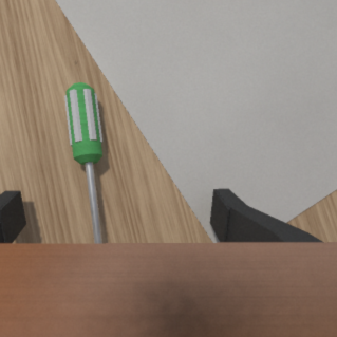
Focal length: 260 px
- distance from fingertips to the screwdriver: 3.6 cm
